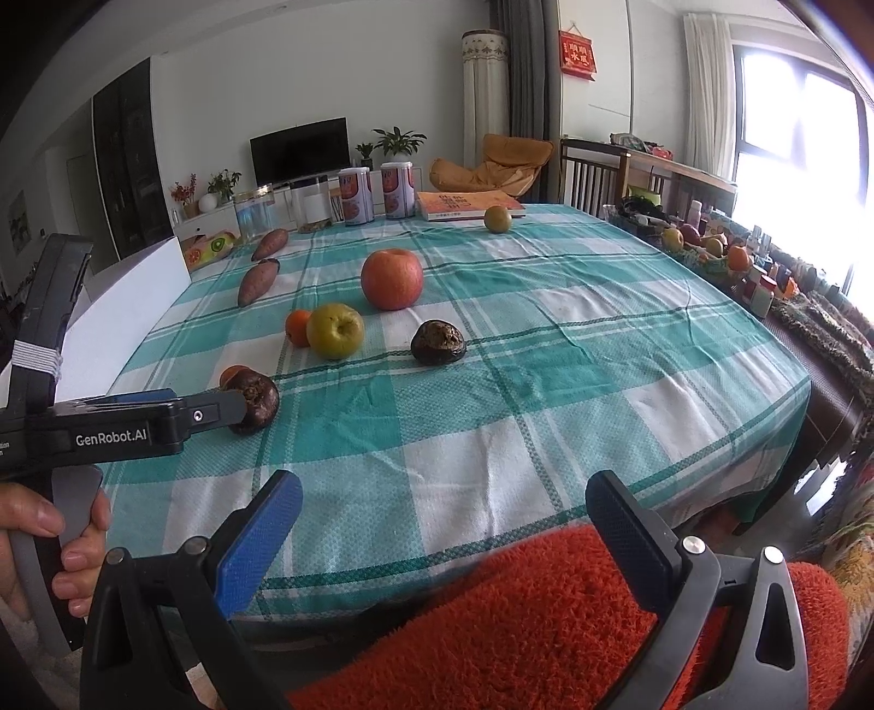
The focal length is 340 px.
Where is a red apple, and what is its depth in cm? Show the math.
Location: (393, 279)
Edges: (360, 279), (423, 279)
Size in pixels = 423 − 360 = 63 px
Physical size ≈ 6.4 cm
Depth = focal length × physical size / size in pixels = 340 × 6.4 / 63 = 34.5 cm
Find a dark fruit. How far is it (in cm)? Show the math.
Location: (438, 343)
Edges: (411, 342), (465, 342)
Size in pixels = 465 − 411 = 54 px
Physical size ≈ 4.3 cm
Depth = focal length × physical size / size in pixels = 340 × 4.3 / 54 = 27.1 cm
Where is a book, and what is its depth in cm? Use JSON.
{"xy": [435, 205], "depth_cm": 61.9}
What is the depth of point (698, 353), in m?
0.273
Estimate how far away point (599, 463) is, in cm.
19.3
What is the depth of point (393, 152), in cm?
241.0
